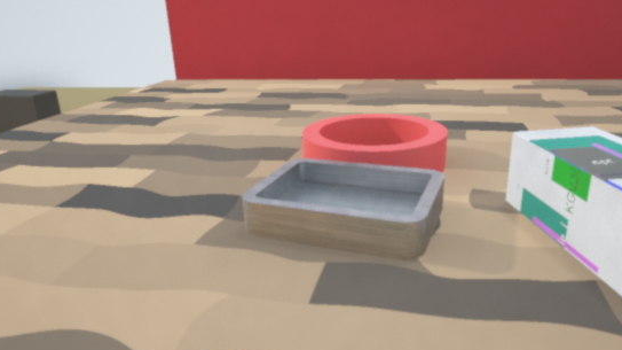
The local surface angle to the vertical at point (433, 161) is 0°.
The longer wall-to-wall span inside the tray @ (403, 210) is 80 millimetres.
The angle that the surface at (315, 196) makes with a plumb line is 90°.
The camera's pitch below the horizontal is 20°.
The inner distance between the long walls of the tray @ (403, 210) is 59 millimetres.
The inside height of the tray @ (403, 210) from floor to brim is 12 millimetres.
